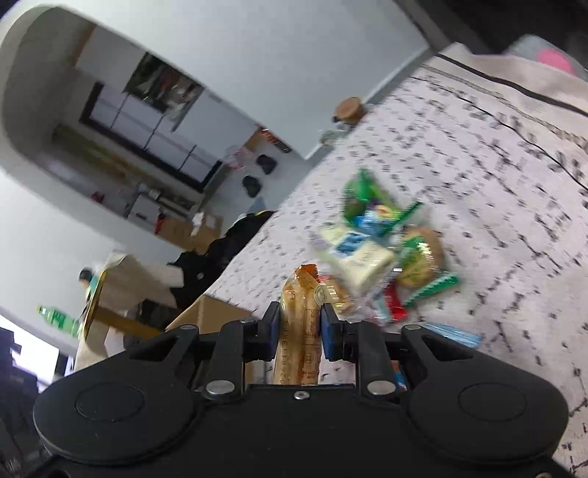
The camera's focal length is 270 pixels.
**Question:** From where the camera sits, does point <351, 244> lie nearer than point <217, 74>?
**Answer:** yep

**Question:** What is the depth value of point <382, 162>, in inches? Digits only.
**Answer:** 11.3

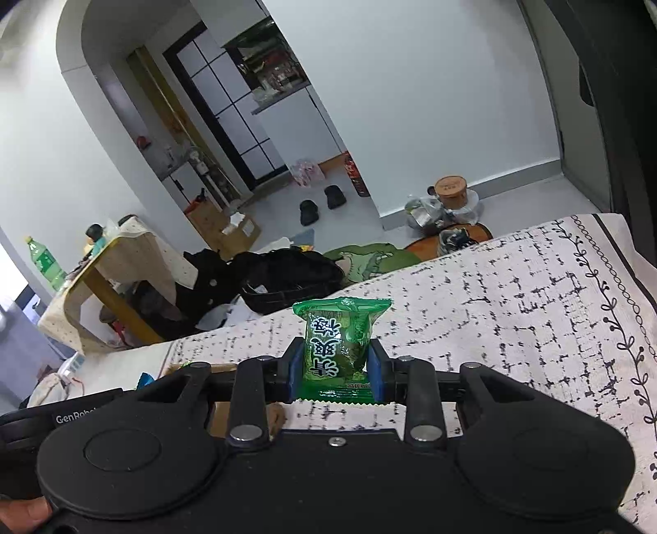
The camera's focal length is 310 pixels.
**Question:** From where the camera sits, does point <239, 180> lie nearer than point <292, 150>?
**Answer:** nope

**Question:** What is the depth value of point <236, 26>, in inches? Digits only.
**Answer:** 71.1

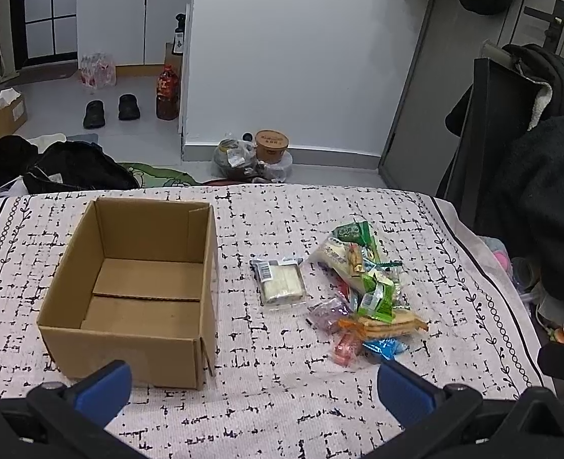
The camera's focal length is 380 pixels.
**Question:** From where the camera sits, does point <151, 47> lie nearer than point <399, 123>?
**Answer:** nope

**Question:** What is the depth value of point <222, 194>, in inches? Digits only.
**Answer:** 24.4

